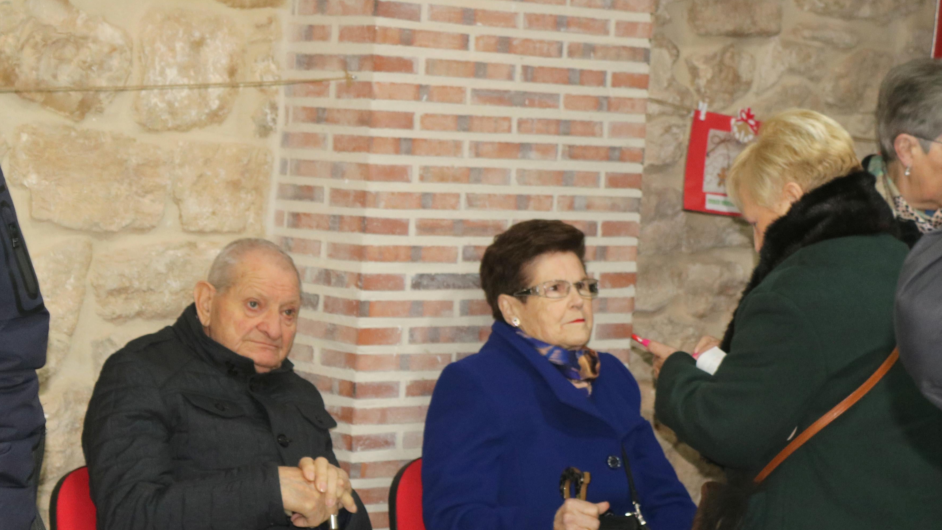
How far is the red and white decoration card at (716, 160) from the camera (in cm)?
778.0
